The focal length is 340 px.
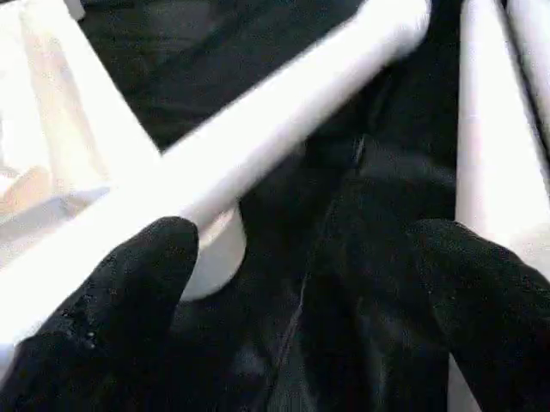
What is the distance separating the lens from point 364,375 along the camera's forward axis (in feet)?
0.451

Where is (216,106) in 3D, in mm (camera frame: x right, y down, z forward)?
(-48, -84, 279)

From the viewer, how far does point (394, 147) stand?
0.227 m

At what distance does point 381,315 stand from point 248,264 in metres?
0.071

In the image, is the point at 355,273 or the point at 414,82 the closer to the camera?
the point at 355,273

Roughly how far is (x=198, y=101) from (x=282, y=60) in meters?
0.093

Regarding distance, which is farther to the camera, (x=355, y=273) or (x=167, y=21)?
(x=167, y=21)

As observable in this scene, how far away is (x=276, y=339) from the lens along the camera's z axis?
15.1 cm

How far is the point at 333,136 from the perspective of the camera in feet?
0.803

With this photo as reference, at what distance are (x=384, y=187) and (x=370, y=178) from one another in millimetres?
12

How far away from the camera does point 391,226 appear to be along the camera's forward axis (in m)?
0.185

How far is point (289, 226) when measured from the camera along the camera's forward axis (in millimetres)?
195

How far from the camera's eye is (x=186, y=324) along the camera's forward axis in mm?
162

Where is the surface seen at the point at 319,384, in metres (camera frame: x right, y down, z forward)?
(0.018, 0.072, 0.137)

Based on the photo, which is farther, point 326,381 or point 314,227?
point 314,227

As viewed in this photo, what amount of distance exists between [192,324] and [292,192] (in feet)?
0.318

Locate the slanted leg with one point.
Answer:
(284,120)

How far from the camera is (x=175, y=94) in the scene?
0.299 metres
